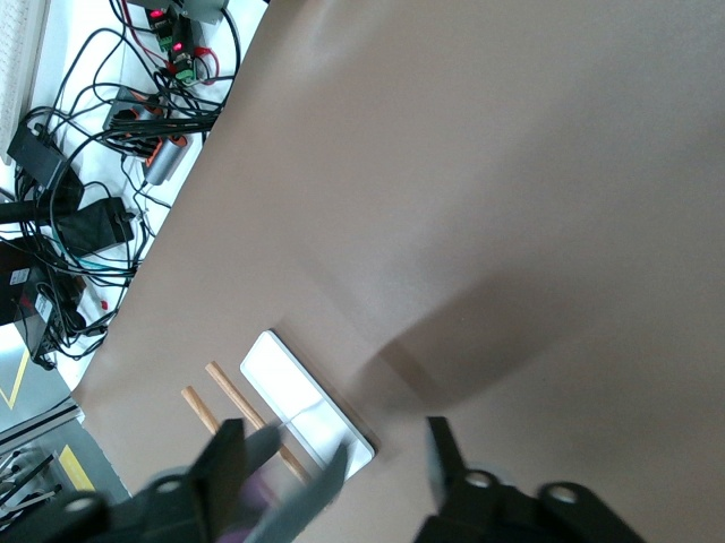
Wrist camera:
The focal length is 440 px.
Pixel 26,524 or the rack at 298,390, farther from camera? the rack at 298,390
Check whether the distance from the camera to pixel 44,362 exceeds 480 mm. yes
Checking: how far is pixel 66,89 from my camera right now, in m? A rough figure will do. 0.77 m
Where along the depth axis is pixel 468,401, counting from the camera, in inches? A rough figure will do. 20 in
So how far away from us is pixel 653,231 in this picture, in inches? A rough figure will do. 15 in
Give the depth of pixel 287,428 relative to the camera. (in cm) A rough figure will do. 67 cm
